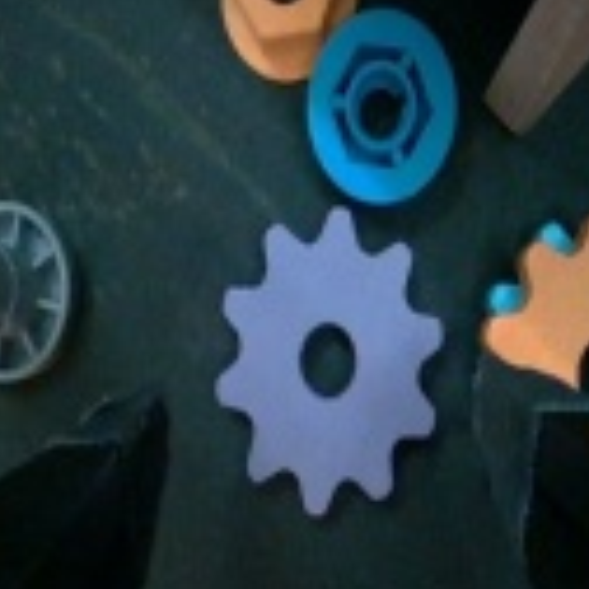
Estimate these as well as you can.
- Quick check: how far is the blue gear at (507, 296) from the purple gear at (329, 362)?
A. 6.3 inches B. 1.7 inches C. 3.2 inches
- B.
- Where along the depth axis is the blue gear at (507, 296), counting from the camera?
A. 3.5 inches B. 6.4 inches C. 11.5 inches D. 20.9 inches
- B.
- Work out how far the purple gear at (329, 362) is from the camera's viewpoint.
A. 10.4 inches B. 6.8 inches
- B.
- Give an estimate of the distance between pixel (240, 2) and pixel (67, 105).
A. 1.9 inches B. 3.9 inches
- A.
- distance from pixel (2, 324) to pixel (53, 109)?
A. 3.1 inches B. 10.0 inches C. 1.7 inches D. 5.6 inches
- C.
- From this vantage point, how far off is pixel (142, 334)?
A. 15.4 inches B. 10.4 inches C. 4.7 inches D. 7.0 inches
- D.
